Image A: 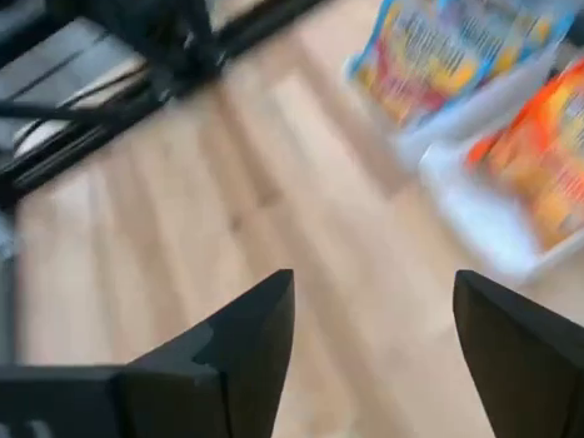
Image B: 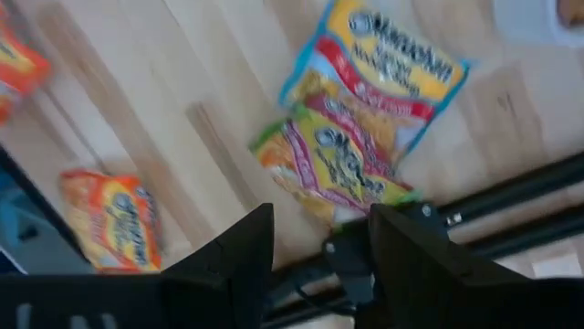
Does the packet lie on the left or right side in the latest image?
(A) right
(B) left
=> B
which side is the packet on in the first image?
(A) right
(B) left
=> A
